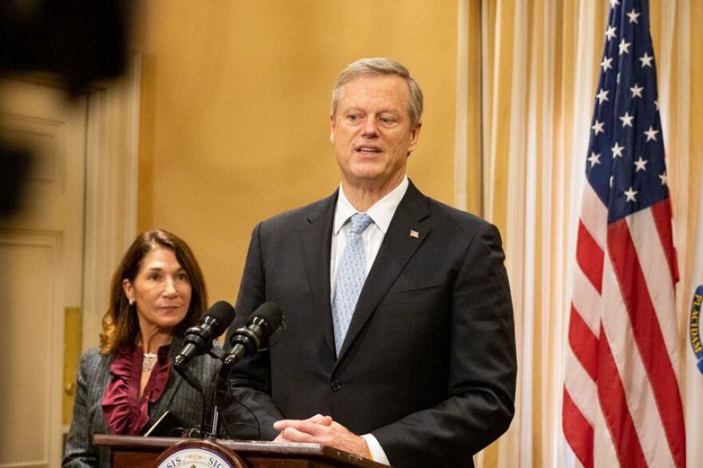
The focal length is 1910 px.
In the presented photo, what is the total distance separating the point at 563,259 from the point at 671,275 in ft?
3.56

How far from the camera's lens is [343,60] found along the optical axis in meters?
10.2

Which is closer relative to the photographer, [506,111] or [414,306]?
[414,306]

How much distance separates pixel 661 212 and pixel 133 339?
199 centimetres

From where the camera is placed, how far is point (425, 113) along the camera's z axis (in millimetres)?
9508

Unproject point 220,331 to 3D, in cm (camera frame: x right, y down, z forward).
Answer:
(-25, 19, 371)

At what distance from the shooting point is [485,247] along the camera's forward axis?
15.2 ft

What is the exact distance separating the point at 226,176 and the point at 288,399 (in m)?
6.27

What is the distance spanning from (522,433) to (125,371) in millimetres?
2231

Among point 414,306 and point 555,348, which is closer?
point 414,306

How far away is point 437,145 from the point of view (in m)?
9.40

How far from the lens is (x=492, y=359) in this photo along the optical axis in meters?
4.45

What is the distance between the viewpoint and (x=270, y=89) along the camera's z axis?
10.7 metres

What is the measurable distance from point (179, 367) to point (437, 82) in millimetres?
6075

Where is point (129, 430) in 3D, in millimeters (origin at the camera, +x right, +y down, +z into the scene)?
(-730, 646, 6277)

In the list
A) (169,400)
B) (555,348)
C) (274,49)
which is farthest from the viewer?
(274,49)

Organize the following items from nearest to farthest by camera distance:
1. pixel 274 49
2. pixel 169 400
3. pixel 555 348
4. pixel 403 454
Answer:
1. pixel 403 454
2. pixel 169 400
3. pixel 555 348
4. pixel 274 49

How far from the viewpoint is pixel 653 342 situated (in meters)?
7.02

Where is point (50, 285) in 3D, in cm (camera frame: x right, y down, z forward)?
(-10, 2, 66)

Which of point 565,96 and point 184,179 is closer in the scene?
point 565,96

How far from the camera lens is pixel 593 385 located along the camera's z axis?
725 cm

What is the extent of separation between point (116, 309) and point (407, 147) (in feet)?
7.81

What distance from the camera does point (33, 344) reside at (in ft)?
1.84
